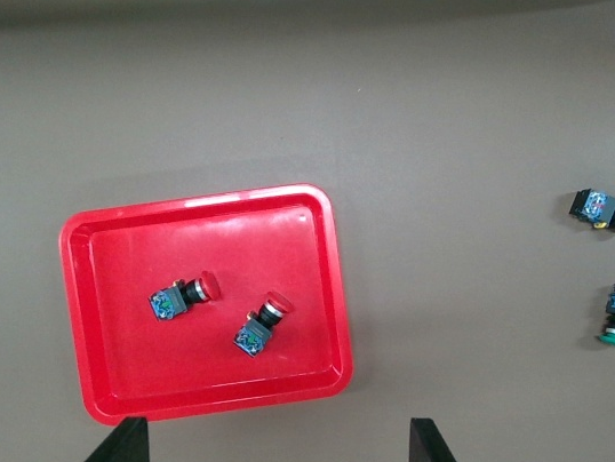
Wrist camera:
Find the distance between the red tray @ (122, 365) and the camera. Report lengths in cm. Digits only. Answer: 56.8
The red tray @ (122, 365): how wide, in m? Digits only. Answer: 0.335
